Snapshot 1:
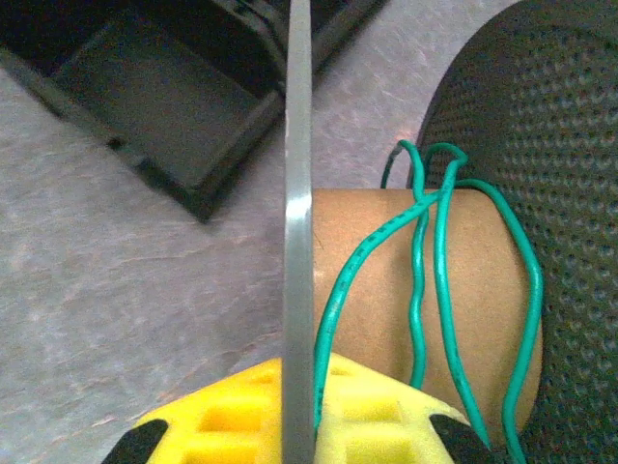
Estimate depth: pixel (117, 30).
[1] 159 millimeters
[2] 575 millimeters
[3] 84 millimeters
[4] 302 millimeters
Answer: [4] 302 millimeters
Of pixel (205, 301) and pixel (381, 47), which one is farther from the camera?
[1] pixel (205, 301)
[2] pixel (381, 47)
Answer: [2] pixel (381, 47)
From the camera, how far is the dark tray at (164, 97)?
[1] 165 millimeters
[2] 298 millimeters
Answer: [2] 298 millimeters
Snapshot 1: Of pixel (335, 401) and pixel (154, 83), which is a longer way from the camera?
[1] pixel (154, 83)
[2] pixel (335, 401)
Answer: [1] pixel (154, 83)
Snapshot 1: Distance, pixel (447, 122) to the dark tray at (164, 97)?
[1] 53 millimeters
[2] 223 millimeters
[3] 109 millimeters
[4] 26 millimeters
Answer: [2] 223 millimeters
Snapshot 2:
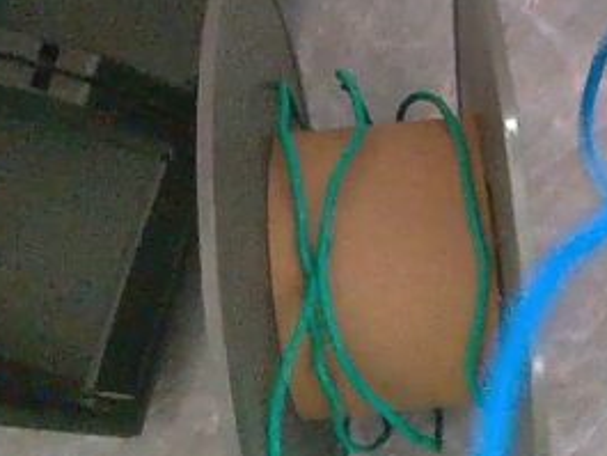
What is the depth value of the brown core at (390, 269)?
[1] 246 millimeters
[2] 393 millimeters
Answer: [1] 246 millimeters
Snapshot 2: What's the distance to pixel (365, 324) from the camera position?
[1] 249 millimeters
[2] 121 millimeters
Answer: [1] 249 millimeters
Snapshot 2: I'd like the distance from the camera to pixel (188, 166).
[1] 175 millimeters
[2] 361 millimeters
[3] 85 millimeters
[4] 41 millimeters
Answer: [2] 361 millimeters
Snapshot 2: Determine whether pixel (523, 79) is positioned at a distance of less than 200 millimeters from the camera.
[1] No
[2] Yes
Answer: [1] No
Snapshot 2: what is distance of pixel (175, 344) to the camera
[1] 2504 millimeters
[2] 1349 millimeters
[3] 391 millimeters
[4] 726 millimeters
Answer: [3] 391 millimeters
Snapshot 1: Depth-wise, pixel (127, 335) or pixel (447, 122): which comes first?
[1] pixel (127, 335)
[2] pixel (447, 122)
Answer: [2] pixel (447, 122)
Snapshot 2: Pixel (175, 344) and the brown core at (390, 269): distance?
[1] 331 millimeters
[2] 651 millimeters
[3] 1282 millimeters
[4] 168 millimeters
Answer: [4] 168 millimeters
